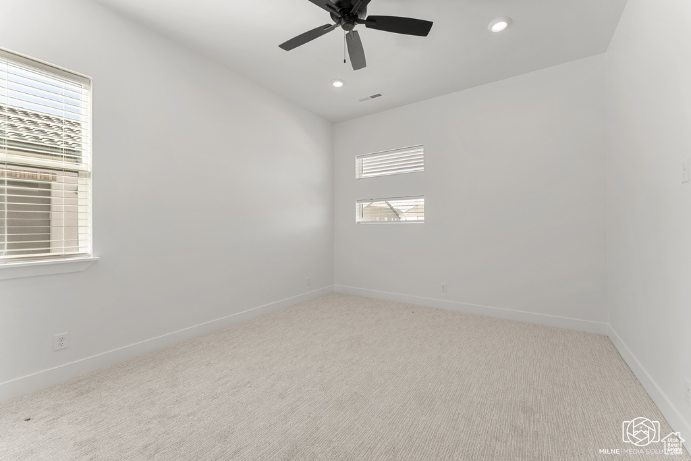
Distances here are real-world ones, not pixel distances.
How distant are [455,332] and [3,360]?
356 centimetres

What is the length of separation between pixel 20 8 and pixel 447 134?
4000mm

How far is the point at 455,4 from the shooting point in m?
2.20

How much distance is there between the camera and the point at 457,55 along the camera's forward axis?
286 cm

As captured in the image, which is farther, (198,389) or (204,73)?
(204,73)

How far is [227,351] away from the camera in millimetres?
2512

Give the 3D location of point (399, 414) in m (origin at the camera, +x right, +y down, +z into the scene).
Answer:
(0.32, 1.09, 1.66)

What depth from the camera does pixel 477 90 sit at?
353 centimetres

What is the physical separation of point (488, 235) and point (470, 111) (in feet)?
5.25

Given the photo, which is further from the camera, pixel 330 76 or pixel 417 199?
pixel 417 199

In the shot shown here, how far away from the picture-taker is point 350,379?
2045 mm

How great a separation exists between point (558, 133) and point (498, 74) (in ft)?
3.14

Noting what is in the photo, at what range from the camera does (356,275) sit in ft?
15.0

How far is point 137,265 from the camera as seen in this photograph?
94.9 inches

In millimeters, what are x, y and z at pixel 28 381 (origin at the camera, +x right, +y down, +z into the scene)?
(-2132, 1011, 1879)

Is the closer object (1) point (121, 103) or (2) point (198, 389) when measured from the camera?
(2) point (198, 389)

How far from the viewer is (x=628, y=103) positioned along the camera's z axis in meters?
2.25

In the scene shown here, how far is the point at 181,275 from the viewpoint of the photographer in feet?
8.95

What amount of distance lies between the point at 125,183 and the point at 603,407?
12.3 feet

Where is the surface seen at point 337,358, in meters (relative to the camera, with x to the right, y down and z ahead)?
(-0.07, 1.09, 2.38)

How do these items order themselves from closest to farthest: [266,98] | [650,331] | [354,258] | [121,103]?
[650,331]
[121,103]
[266,98]
[354,258]

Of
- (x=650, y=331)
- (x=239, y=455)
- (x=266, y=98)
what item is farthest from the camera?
(x=266, y=98)

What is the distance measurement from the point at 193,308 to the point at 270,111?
2.54m
